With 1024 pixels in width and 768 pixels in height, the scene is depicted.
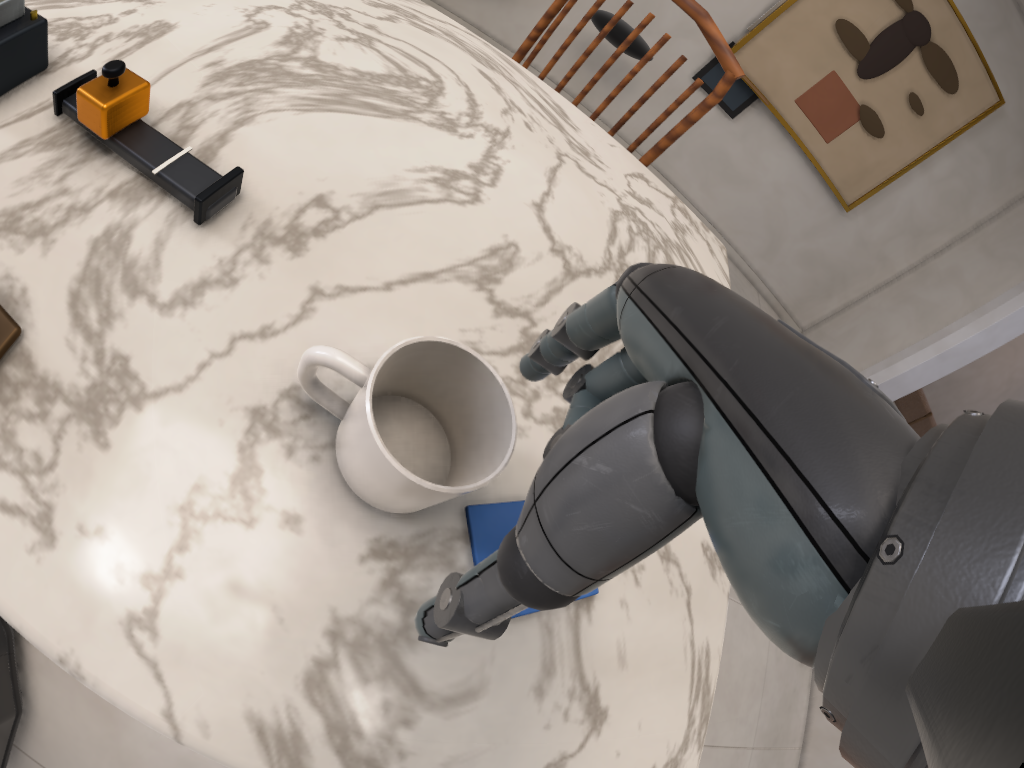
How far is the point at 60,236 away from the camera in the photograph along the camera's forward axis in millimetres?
191

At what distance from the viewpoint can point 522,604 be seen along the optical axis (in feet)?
0.380

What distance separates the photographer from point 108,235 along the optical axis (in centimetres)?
21.5

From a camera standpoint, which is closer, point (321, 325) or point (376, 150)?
point (321, 325)

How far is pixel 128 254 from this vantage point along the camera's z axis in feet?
0.726

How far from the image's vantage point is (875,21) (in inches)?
54.64

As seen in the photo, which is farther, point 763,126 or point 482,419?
point 763,126

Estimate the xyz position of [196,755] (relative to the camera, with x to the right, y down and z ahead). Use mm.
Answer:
(-613, 722, 527)

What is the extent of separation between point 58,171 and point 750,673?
2.268 metres

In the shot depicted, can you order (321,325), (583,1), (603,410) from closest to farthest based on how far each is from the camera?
(603,410), (321,325), (583,1)

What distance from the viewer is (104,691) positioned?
12.8 centimetres

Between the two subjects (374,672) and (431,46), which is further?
(431,46)

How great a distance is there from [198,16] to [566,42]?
0.802m

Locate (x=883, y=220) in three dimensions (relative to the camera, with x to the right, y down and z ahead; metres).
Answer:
(2.577, -1.134, 2.303)

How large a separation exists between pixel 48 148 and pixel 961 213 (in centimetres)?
406.5

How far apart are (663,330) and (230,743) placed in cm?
27.6

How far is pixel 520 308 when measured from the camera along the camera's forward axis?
1.325 feet

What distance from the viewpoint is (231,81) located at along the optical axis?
1.047 ft

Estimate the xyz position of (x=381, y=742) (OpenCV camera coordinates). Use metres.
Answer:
(-0.075, 0.205, 0.199)

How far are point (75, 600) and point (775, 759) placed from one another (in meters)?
2.436

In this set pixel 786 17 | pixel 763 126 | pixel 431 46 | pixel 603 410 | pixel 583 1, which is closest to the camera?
pixel 603 410

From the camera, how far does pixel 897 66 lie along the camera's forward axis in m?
1.512

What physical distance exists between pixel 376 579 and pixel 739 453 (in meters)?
0.234
